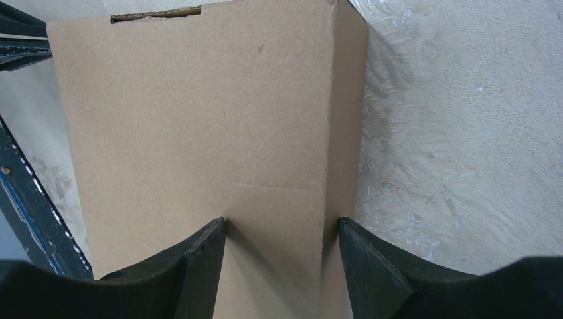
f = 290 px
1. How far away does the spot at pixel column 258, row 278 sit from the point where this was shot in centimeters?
14.5 centimeters
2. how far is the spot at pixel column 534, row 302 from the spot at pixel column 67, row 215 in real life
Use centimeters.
42.2 centimeters
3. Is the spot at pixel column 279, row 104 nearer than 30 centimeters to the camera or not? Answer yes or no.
yes
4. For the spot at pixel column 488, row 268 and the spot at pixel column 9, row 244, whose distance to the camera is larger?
the spot at pixel column 9, row 244
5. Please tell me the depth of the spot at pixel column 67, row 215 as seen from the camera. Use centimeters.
33.8 centimeters
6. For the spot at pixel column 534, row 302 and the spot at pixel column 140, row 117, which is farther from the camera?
the spot at pixel column 140, row 117
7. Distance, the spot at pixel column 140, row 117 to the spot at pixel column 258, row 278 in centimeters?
10.5 centimeters
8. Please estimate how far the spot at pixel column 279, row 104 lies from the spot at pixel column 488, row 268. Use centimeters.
14.4 centimeters
